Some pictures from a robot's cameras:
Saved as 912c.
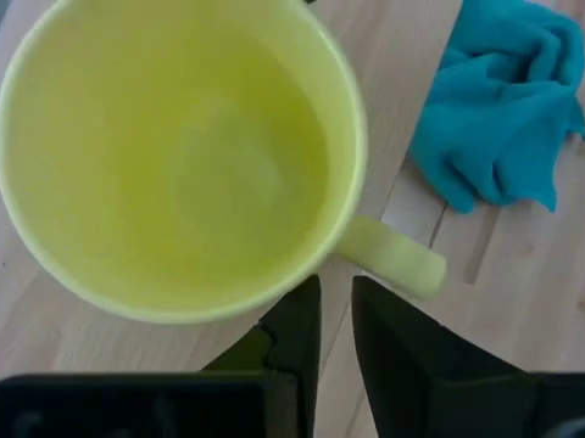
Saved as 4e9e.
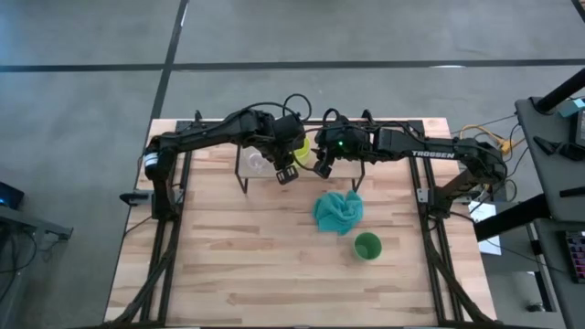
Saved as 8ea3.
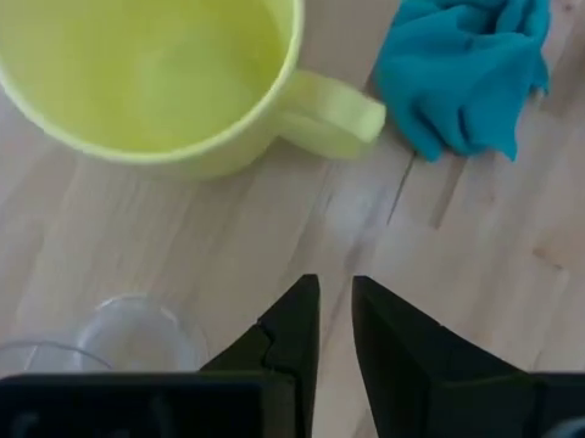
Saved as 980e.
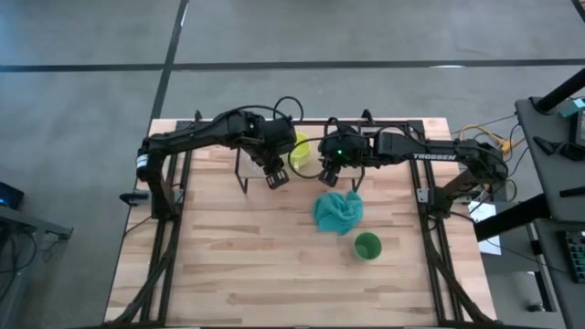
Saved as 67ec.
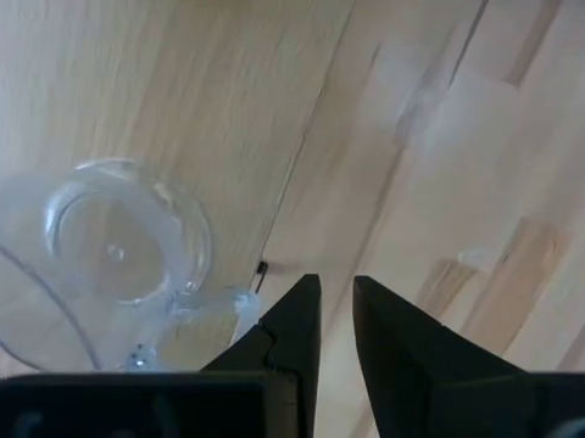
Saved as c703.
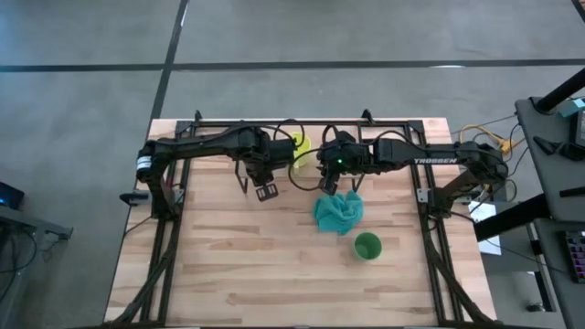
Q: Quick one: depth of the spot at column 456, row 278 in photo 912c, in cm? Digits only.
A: 32.5
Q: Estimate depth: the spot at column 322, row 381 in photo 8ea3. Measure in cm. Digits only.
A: 34.8
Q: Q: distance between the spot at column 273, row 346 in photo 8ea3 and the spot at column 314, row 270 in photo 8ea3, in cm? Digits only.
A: 28.2
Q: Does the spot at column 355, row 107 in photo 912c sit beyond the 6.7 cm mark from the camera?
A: Yes.
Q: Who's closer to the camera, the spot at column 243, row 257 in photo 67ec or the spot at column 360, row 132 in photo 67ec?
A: spot at column 243, row 257 in photo 67ec
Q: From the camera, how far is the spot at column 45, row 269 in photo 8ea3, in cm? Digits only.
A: 19.5
